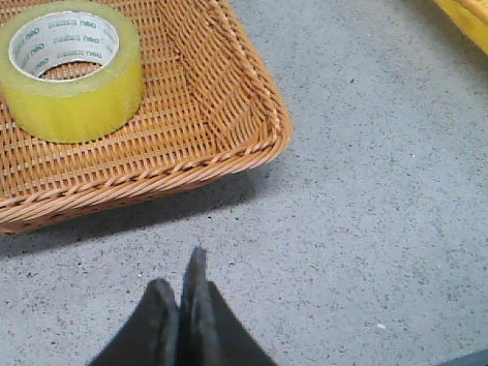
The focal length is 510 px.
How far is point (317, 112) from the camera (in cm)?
43.3
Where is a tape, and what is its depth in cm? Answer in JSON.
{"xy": [79, 110], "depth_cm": 36.3}
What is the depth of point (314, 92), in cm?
44.7
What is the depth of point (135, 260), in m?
0.350
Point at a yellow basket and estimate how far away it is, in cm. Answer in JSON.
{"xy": [471, 14], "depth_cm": 43.0}
